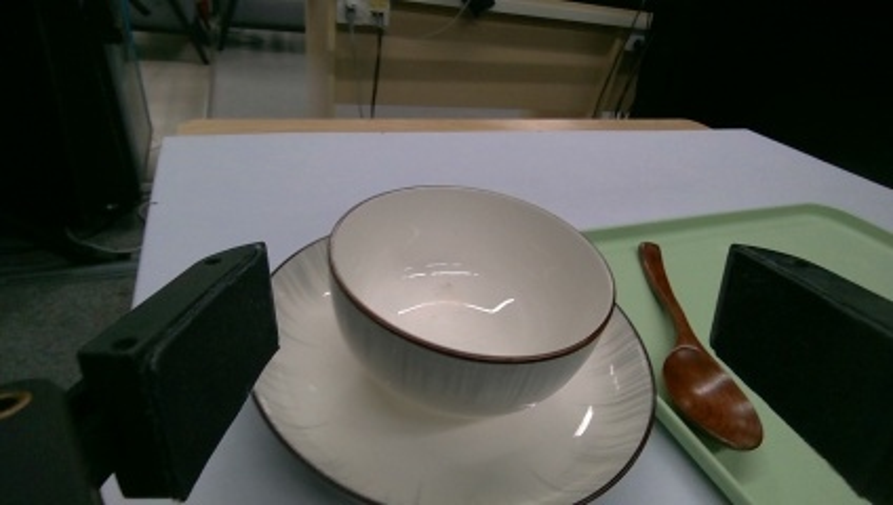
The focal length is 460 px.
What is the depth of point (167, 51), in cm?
287.5
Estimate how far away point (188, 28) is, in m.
2.663
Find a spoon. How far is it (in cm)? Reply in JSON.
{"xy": [710, 402], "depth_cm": 21.1}
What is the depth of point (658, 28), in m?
1.561
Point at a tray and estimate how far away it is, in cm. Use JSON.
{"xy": [780, 474], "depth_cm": 20.4}
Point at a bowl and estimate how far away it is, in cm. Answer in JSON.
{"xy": [472, 283], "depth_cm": 23.6}
